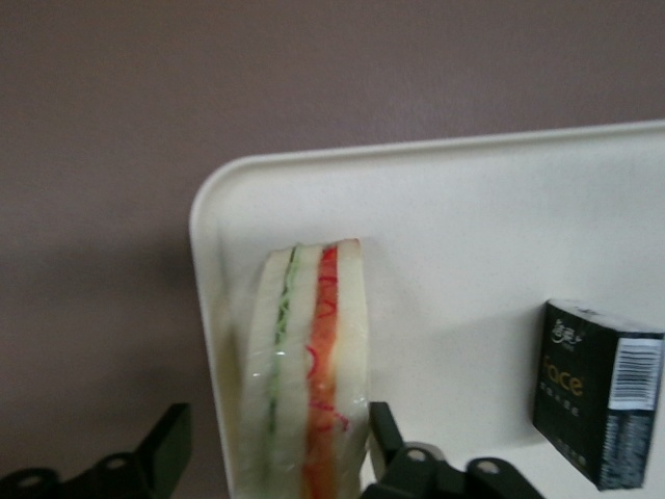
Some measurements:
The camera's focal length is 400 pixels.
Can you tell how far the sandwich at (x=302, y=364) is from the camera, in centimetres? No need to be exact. 14
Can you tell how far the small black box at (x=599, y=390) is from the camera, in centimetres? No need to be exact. 18
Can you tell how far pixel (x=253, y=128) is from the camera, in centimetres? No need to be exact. 20
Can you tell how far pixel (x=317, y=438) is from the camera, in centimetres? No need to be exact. 13
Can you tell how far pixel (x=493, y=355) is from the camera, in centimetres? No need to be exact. 22
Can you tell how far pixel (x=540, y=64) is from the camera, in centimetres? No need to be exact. 21
